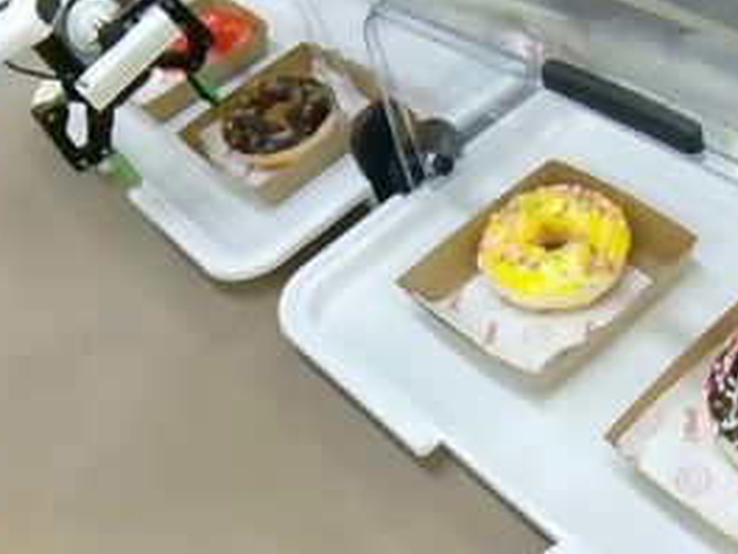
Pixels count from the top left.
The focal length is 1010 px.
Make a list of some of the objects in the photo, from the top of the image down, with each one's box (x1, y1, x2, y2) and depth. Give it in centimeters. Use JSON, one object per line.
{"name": "red frosted donut", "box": [168, 11, 252, 59], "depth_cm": 87.0}
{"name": "brown cardboard tray", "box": [179, 45, 377, 204], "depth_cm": 74.0}
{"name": "chocolate donut", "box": [221, 76, 335, 165], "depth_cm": 78.1}
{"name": "brown cardboard tray", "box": [397, 159, 699, 386], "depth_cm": 60.0}
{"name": "yellow frosted donut", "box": [478, 185, 632, 311], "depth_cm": 62.5}

